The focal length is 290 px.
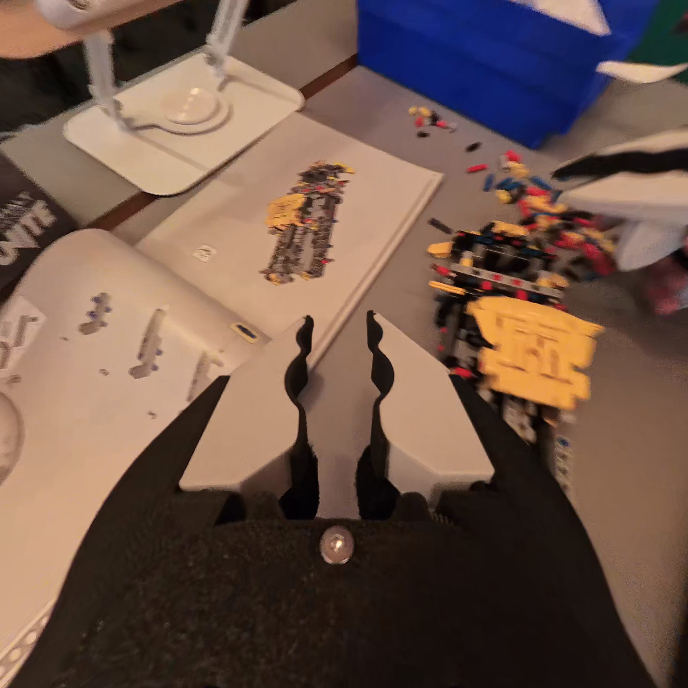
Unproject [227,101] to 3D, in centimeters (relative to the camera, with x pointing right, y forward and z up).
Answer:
(-13.4, 33.4, 28.0)

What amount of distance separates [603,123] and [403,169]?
296 mm

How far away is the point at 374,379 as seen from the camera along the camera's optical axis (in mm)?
115

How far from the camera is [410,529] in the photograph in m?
0.052

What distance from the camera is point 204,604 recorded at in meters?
0.043

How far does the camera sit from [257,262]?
0.254m

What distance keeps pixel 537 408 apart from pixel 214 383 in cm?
18.8

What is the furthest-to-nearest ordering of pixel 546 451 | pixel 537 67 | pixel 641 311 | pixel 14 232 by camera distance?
pixel 537 67
pixel 641 311
pixel 14 232
pixel 546 451

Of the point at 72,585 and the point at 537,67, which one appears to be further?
the point at 537,67

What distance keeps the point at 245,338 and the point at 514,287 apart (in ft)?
0.686

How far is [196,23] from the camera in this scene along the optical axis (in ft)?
5.432

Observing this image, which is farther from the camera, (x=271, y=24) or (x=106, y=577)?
(x=271, y=24)

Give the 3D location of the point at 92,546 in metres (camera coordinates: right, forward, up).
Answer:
(-0.046, 0.053, -0.037)

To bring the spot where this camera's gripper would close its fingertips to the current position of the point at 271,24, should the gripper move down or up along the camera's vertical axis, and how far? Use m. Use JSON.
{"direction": "up", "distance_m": 0.452}

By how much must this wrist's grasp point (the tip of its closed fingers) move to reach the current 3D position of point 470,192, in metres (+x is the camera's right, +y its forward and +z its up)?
(0.136, 0.157, 0.149)

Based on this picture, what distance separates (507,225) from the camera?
25.3 cm

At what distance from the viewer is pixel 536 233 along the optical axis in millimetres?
291

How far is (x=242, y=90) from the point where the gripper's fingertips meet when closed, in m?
0.374

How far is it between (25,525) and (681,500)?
0.424 meters

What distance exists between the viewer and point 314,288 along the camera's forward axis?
0.248m

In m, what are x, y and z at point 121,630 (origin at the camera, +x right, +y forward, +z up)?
(-0.031, 0.041, -0.040)

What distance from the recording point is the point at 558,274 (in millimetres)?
272

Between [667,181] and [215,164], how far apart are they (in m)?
0.353

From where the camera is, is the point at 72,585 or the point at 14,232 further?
the point at 14,232

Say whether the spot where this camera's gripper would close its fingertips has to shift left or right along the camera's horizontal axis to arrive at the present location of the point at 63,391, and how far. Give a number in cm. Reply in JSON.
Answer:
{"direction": "left", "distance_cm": 18.6}

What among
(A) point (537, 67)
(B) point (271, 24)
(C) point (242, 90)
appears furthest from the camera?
(B) point (271, 24)

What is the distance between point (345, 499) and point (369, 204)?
0.868 ft
